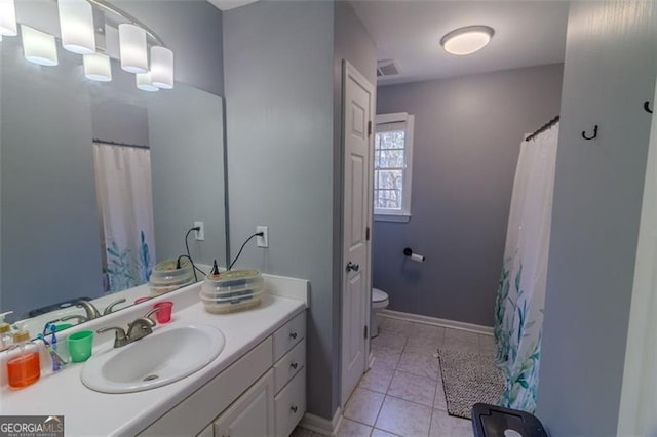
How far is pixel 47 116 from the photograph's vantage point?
1.05 metres

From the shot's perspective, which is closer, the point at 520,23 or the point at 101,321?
the point at 101,321

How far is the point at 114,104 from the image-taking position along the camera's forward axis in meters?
1.27

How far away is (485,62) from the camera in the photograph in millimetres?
2369

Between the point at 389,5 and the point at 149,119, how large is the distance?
1430 mm

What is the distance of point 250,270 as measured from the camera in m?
1.70

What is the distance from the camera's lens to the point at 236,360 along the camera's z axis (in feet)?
3.74

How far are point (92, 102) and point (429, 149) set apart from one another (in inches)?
100

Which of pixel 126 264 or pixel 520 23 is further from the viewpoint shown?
pixel 520 23

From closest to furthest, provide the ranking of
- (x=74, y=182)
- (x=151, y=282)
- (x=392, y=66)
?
(x=74, y=182)
(x=151, y=282)
(x=392, y=66)

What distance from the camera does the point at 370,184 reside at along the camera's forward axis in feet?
6.95

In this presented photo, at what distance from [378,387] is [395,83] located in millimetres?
2675

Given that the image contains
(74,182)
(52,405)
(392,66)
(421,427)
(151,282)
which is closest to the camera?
(52,405)

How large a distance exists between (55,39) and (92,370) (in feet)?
3.89

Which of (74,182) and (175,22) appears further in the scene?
(175,22)

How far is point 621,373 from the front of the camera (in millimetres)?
605

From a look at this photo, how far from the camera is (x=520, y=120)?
8.18ft

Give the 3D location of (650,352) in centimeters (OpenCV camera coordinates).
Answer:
(40, 17, 36)

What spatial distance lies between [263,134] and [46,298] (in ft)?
3.87

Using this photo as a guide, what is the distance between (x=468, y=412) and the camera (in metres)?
1.81

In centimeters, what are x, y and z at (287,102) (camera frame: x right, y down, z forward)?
(-22, -64, 158)

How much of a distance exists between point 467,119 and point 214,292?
8.36ft

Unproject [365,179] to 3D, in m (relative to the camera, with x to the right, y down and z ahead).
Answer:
(0.26, -0.28, 2.04)
